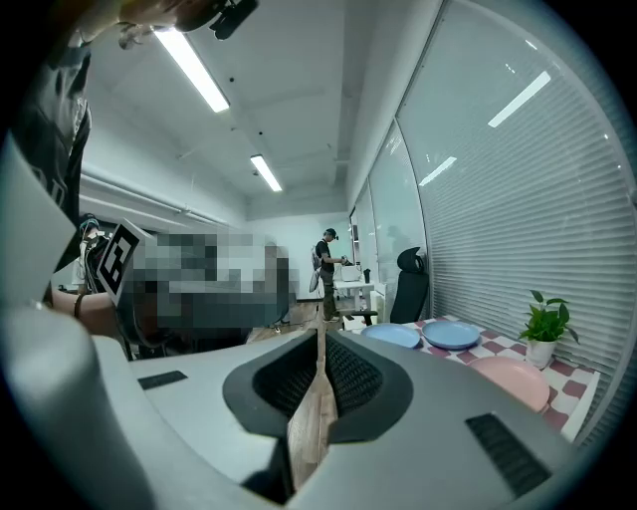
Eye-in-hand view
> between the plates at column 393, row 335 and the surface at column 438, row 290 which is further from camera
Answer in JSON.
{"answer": "surface at column 438, row 290"}
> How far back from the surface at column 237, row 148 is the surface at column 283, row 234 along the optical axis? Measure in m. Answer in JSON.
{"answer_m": 1.96}
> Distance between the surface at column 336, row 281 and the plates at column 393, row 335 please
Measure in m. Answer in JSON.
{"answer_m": 1.97}
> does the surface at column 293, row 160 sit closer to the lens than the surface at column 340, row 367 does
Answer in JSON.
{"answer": false}
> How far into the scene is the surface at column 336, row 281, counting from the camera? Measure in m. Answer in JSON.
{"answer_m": 2.57}
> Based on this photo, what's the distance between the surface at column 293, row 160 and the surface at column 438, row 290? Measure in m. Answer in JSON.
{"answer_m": 3.50}
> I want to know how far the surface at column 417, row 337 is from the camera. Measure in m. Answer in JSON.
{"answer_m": 0.51}
